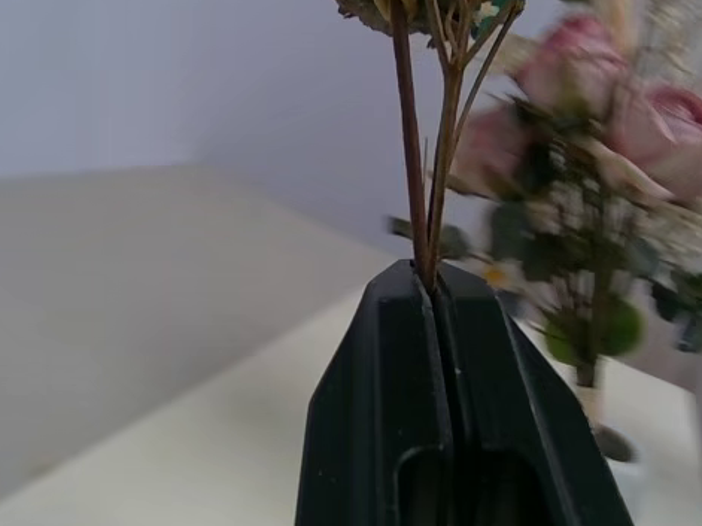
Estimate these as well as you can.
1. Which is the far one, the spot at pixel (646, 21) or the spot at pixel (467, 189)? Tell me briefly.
The spot at pixel (467, 189), by depth.
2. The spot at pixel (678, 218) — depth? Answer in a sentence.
That's 24 cm.
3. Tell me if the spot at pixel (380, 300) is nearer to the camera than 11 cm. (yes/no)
Yes.
